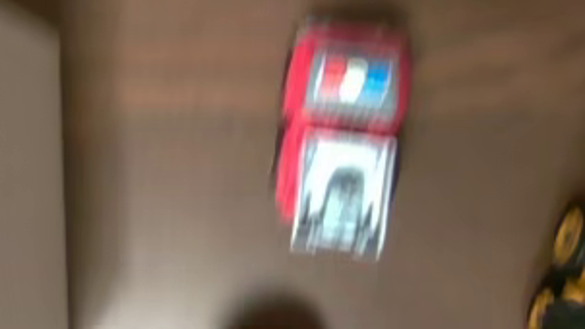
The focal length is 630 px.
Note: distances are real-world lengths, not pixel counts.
Between the spot at pixel (x=92, y=16) and the spot at pixel (x=196, y=235), what's the distance?
=> The distance of the spot at pixel (x=92, y=16) from the spot at pixel (x=196, y=235) is about 13.7 cm.
how far away is the spot at pixel (x=196, y=235) from the camera in this shot
=> The distance between the camera and the spot at pixel (x=196, y=235) comes out to 34.4 cm.
Can you measure the spot at pixel (x=518, y=31) to the spot at pixel (x=74, y=89)?
=> The actual distance between the spot at pixel (x=518, y=31) and the spot at pixel (x=74, y=89) is close to 24.6 cm.
